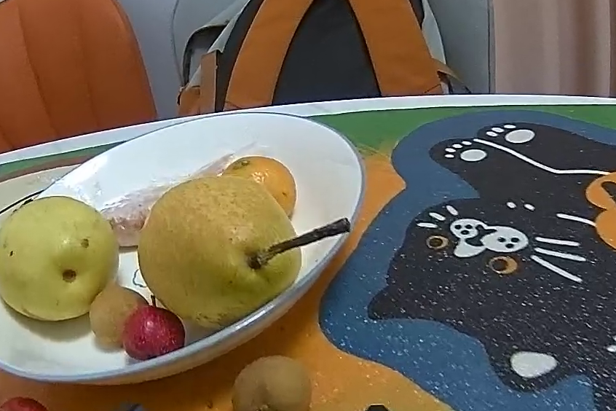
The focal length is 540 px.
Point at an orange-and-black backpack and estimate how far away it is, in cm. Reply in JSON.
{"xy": [311, 36], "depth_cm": 60.7}
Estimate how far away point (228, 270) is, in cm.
17.9
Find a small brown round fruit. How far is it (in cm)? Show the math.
Pixel: (271, 392)
Edges: (232, 393), (311, 393)
Span in the image = 311 − 232 = 79 px
Physical span ≈ 2.7 cm
Distance = focal length × physical span / span in the image = 540 × 2.7 / 79 = 18.5 cm
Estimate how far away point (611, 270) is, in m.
0.20
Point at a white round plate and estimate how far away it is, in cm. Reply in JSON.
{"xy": [323, 162], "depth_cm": 26.7}
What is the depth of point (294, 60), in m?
0.61
